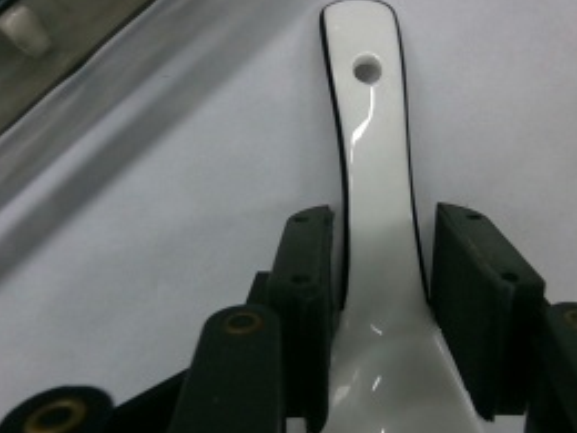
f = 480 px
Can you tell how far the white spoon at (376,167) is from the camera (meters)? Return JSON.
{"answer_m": 0.095}
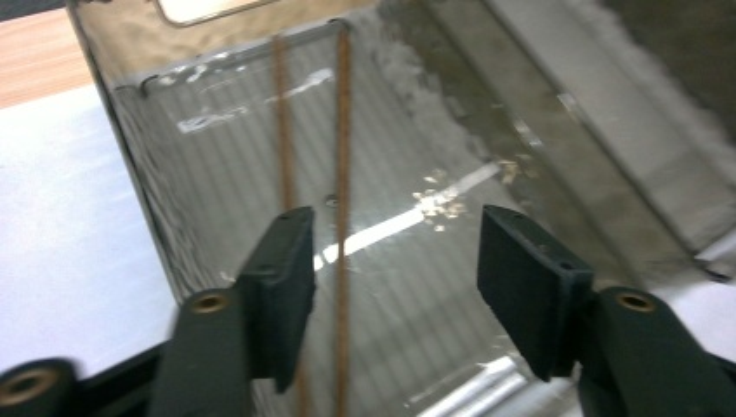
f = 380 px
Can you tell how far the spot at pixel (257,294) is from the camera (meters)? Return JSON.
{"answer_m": 0.068}
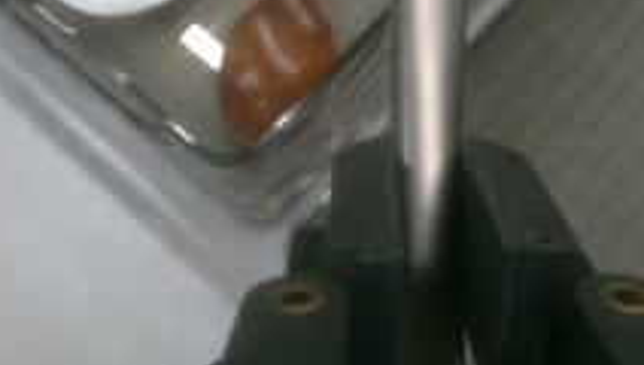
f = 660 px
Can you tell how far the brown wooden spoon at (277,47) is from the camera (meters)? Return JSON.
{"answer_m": 0.227}
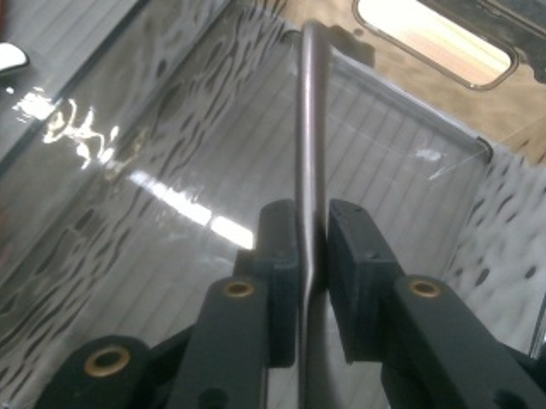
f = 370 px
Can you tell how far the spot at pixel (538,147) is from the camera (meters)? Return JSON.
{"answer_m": 0.184}
